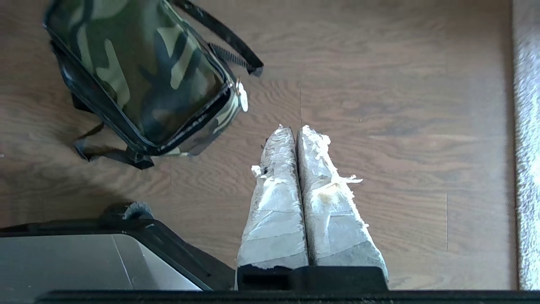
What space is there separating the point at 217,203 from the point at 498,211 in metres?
0.62

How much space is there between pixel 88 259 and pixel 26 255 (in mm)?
88

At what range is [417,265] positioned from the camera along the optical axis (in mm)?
594

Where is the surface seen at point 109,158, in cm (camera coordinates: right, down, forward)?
(-37.7, 0.7, 63.3)

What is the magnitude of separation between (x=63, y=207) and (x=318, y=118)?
0.63 m

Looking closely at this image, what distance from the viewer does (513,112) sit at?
1.897 feet

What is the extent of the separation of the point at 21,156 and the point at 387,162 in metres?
0.85

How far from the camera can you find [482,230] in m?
0.59

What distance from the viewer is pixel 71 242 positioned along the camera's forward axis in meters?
0.37

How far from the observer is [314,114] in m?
0.61

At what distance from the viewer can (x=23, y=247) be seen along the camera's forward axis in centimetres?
37.6

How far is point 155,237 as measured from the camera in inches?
15.45

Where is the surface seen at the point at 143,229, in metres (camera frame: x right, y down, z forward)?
(-0.184, 0.106, 0.391)

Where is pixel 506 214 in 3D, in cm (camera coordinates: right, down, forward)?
(51.3, 12.9, 58.7)

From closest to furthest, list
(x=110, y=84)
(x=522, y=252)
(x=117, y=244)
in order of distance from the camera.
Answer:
(x=117, y=244) → (x=110, y=84) → (x=522, y=252)

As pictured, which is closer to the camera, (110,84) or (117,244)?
(117,244)

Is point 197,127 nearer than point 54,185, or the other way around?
point 197,127

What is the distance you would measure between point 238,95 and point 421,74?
406 millimetres

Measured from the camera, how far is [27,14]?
0.64m

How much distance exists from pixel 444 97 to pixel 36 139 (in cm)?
94.0

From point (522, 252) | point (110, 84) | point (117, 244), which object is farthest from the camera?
point (522, 252)

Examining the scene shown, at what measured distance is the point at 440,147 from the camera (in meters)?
0.59

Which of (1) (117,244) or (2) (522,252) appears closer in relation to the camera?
(1) (117,244)
